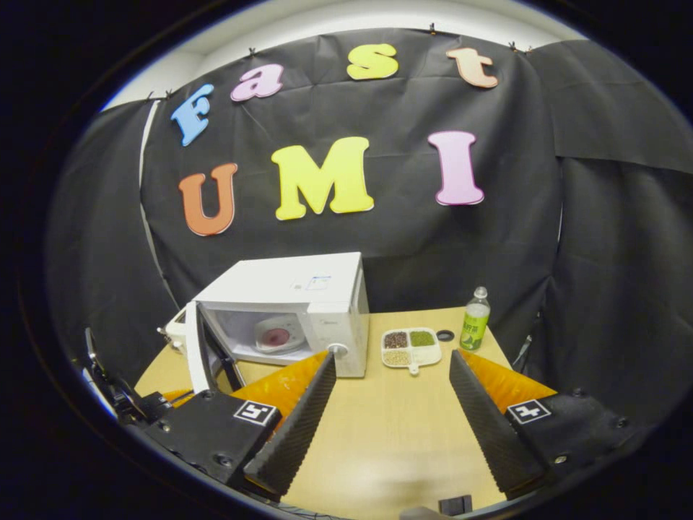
Seen from the camera, the spot at (263, 136) lies at a depth of 71.7 cm.
The z-distance from the camera to the spot at (253, 204) is 79.6 cm.
Looking through the camera, the spot at (380, 152) is about 72.6 cm away.
